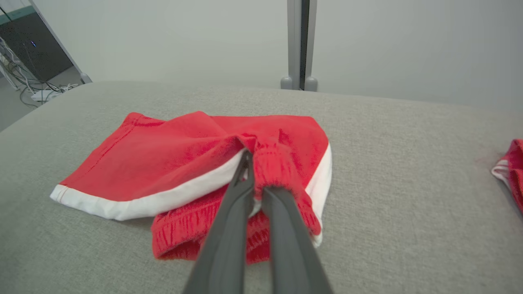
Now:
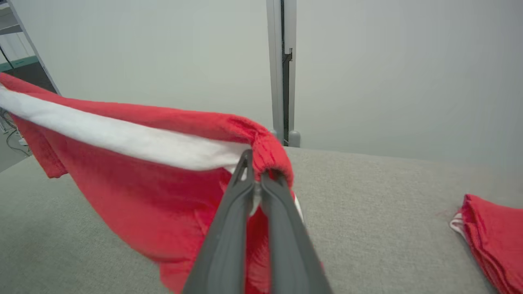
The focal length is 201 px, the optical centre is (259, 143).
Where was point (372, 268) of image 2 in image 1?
[403, 212]
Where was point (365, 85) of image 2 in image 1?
[397, 21]
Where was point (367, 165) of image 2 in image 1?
[397, 109]
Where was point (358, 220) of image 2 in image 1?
[387, 164]
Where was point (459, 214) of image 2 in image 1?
[503, 161]
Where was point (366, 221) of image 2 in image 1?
[397, 165]
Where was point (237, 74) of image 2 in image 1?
[248, 10]
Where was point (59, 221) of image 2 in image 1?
[72, 166]
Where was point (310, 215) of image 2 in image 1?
[334, 159]
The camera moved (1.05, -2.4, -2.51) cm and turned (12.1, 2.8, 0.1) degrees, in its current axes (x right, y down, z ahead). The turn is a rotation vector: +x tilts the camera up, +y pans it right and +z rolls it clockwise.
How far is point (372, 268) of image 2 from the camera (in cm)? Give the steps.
Same point in image 1: (403, 212)
Lens distortion: small
Corrected for the turn = (403, 212) rotated by (-12.1, -2.8, -0.1) degrees = (402, 260)
Shift in x = 402 - 372 = 30 px
Pixels from centre = 402 - 259 = 143 px
Depth = (focal length · move right - pixels from centre · move ahead) / shift = (201 · 1.05 - 143 · (-2.51)) / 30 = (211.05 - (-358.93)) / 30 = 569.98 / 30 = 19.0 cm
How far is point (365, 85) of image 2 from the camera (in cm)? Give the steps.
Same point in image 1: (397, 21)
Lens distortion: small
Corrected for the turn = (397, 21) rotated by (-12.1, -2.8, -0.1) degrees = (371, 76)
Shift in y = 76 - 85 = -9 px, too small to triangulate
Depth by eye ≈ 54.8 cm
